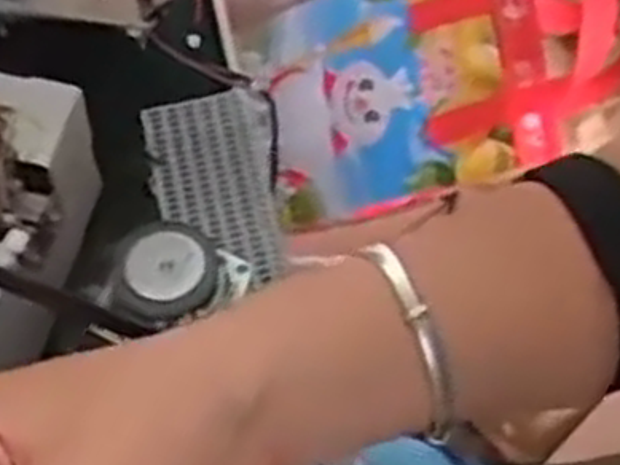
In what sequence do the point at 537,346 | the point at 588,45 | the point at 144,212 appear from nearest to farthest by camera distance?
the point at 537,346 → the point at 144,212 → the point at 588,45

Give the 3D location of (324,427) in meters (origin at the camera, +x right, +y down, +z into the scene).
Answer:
(0.004, 0.056, 0.354)

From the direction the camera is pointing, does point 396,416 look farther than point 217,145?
No

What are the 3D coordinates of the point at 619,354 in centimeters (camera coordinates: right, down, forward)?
(9.9, 3.9, 39.0)

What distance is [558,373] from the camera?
15.87 inches

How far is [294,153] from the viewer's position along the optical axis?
95.5 cm

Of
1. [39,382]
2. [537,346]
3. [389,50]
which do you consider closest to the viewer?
[39,382]

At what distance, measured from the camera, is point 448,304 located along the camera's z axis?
16.39 inches

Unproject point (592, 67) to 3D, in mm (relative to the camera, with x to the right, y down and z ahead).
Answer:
(245, -143, 1055)

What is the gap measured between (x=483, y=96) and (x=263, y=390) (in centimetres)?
56.7

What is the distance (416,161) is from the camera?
35.41 inches

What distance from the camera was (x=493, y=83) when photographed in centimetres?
85.9

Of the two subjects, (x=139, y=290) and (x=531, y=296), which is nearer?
(x=531, y=296)

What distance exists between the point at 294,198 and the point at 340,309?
23.95 inches

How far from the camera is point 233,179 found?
558mm

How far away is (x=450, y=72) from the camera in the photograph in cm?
88.3

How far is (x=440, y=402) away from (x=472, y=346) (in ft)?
0.176

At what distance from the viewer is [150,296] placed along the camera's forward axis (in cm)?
48.3

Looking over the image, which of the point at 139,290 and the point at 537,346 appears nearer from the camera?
the point at 537,346

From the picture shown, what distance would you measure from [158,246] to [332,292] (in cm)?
15.1

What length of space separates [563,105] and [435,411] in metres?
0.542

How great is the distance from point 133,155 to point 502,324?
215 millimetres

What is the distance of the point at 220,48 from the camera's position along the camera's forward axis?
1.905 ft
